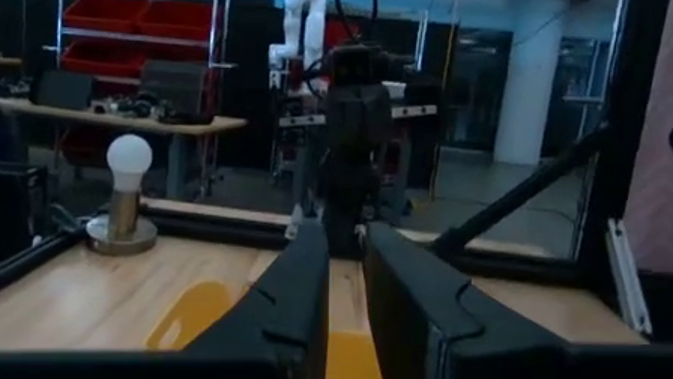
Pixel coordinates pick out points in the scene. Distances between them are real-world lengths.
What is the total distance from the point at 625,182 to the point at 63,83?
2844mm

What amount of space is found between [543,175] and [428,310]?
0.69 meters

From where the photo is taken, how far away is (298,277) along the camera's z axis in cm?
7.8

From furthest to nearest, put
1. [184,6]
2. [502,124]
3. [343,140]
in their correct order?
[502,124] > [184,6] > [343,140]

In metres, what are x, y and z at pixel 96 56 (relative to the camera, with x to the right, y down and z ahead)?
(-1.676, -0.928, 3.214)

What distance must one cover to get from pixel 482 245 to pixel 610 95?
0.28m

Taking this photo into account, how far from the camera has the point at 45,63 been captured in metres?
3.29

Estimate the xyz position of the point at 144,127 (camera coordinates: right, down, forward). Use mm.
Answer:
(-996, -323, 2434)

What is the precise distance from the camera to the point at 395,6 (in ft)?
13.97

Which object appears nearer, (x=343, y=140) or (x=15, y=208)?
(x=343, y=140)

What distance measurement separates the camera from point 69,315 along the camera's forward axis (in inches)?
18.84

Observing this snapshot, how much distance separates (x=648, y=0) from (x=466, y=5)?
12.896 feet

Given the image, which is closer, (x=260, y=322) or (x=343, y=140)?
(x=260, y=322)

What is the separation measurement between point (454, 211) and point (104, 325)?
11.380ft

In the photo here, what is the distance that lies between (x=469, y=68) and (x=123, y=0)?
291.3cm

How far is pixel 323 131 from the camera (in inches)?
20.74

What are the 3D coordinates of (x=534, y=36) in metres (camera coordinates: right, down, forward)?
(1.717, -1.339, 4.332)

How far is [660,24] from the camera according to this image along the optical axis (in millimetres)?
664

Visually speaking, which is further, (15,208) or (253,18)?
(253,18)

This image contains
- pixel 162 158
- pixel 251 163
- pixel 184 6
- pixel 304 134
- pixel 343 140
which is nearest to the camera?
pixel 343 140

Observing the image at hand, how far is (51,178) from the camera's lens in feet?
7.67

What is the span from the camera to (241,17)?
3.49 m

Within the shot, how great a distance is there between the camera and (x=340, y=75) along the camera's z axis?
0.55 meters
